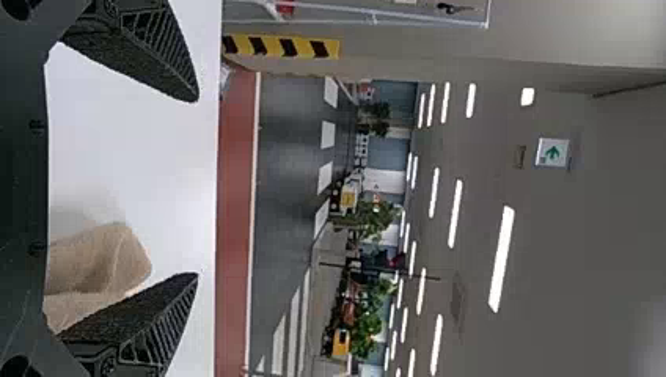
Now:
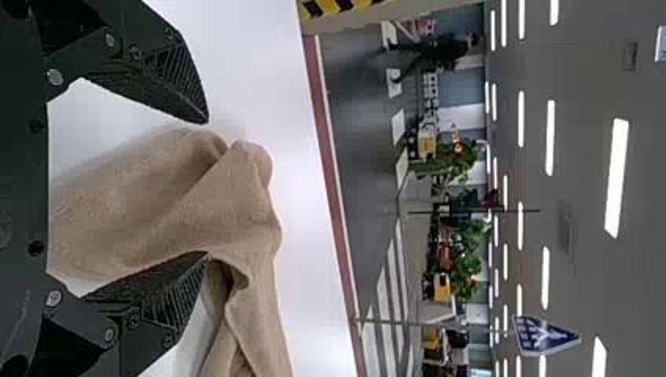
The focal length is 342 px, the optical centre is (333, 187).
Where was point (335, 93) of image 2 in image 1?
[266, 131]
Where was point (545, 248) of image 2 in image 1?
[439, 316]
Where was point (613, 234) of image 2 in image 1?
[495, 311]
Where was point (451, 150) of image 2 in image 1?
[370, 208]
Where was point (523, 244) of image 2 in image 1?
[422, 309]
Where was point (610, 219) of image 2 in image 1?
[493, 295]
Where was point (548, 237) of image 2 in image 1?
[443, 306]
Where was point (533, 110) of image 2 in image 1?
[444, 186]
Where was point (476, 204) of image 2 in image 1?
[385, 265]
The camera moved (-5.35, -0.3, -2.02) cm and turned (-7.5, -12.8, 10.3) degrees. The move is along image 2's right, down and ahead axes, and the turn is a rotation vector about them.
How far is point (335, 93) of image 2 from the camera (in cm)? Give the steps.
In image 1: (266, 131)
Lens distortion: small
Corrected for the turn = (266, 131) rotated by (7.5, 12.8, -10.3) degrees = (329, 92)
Parallax in x = 329 - 335 = -6 px, too small to triangulate
Depth ≈ 343.4 cm
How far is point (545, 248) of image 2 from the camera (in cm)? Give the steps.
In image 1: (439, 316)
Lens distortion: small
Corrected for the turn = (439, 316) rotated by (7.5, 12.8, -10.3) degrees = (544, 249)
Parallax in x = 544 - 545 = -1 px, too small to triangulate
Depth ≈ 629.3 cm
